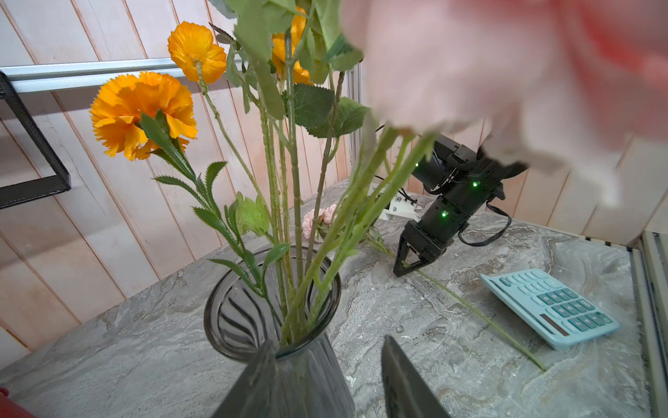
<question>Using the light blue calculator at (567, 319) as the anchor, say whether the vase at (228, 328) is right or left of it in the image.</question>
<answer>Left</answer>
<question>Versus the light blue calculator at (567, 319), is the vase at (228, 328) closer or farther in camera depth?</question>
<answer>Closer</answer>
